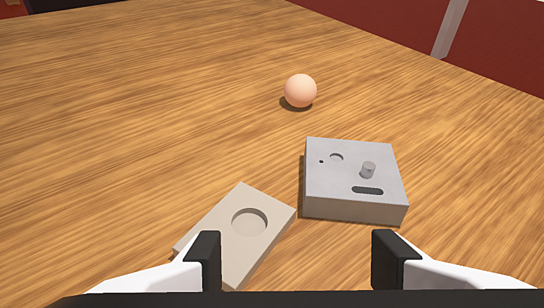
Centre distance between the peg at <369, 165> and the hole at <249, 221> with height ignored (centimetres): 11.4 cm
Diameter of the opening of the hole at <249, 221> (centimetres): 3.0 cm
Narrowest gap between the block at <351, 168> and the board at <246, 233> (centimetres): 0.7 cm
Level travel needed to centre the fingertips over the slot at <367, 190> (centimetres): 14.7 cm
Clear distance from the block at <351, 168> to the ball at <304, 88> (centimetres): 8.3 cm
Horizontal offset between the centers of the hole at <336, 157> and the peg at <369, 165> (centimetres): 3.3 cm
